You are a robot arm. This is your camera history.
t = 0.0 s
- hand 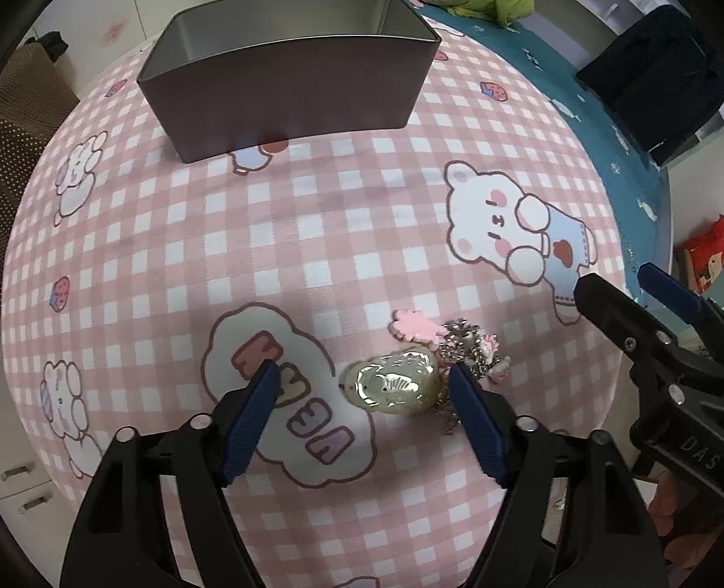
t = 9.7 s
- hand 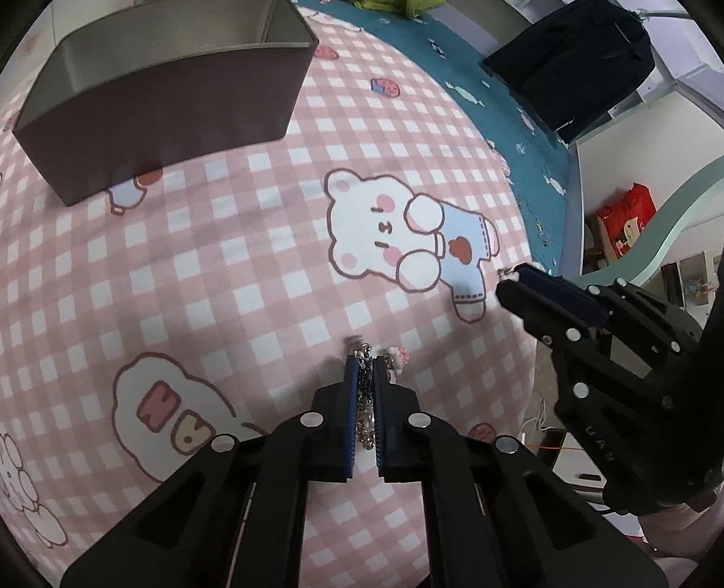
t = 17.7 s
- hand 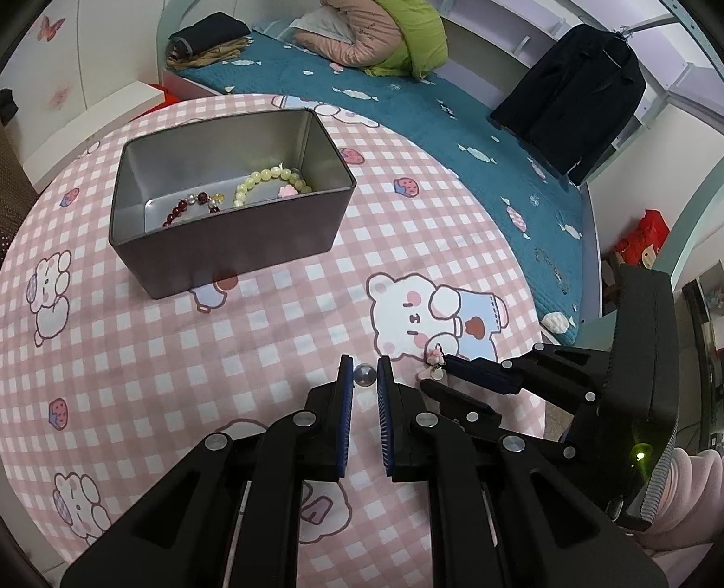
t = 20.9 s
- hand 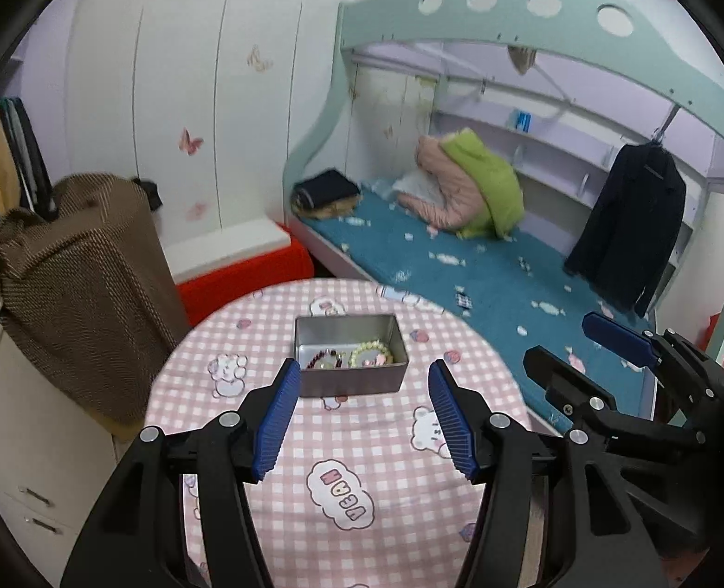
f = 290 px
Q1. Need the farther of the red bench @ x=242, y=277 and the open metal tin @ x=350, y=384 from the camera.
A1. The red bench.

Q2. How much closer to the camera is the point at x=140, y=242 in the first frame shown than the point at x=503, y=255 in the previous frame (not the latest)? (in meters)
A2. 0.153 m.

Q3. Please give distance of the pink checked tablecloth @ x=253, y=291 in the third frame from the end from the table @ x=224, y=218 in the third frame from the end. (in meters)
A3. Around 0.039 m.

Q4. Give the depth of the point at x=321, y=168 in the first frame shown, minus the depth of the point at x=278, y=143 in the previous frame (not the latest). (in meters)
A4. -0.058 m.

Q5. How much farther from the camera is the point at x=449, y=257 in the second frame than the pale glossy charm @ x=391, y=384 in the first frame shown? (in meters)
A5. 0.053 m.

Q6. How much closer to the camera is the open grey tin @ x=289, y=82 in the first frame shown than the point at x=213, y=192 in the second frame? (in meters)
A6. 0.021 m.

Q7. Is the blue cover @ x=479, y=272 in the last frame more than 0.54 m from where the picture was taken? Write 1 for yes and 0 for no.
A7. 1

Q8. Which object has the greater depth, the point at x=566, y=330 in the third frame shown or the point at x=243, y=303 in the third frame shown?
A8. The point at x=566, y=330 in the third frame shown.

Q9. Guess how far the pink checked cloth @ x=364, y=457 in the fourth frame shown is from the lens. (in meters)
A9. Around 0.305 m.

